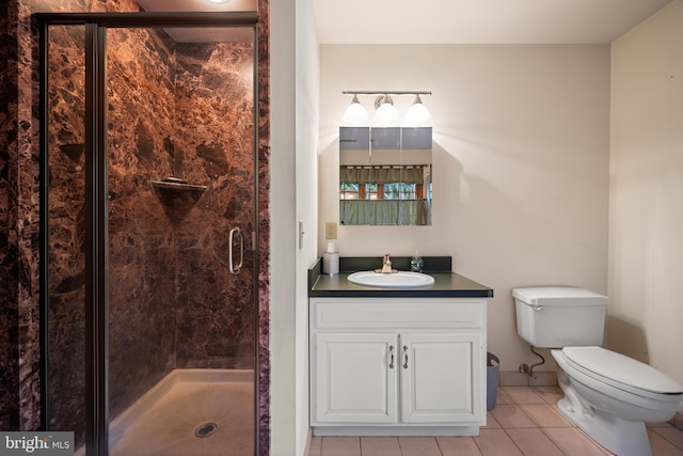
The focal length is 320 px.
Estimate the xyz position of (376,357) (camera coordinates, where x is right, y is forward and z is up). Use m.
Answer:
(0.18, 1.67, -0.66)

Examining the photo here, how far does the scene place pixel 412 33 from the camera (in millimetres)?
2141

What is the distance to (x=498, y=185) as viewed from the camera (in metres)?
2.28

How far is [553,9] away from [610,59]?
28.7 inches

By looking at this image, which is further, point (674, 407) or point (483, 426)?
point (483, 426)

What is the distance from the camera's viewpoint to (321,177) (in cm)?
228

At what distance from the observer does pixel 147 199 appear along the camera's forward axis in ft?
5.55

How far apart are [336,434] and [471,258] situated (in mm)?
1400

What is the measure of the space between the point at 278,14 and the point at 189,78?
2.25ft

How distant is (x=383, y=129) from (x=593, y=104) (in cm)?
149

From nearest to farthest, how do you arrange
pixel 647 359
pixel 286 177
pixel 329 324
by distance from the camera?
1. pixel 286 177
2. pixel 329 324
3. pixel 647 359

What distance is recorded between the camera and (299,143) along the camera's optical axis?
1398mm

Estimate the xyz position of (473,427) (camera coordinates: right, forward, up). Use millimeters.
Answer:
(712, 1752, -1078)

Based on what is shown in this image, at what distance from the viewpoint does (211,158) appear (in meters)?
1.67

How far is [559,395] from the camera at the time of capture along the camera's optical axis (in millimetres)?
2166

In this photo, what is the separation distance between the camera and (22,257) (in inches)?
53.4

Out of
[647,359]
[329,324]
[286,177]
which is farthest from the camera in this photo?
[647,359]

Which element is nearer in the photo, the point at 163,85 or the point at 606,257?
the point at 163,85

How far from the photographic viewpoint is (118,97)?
157 centimetres

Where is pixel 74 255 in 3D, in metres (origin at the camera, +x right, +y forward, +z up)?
(-1.21, 1.47, -0.13)

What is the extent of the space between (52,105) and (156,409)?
1.49 metres

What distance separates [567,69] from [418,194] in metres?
1.37

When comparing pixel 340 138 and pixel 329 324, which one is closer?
pixel 329 324
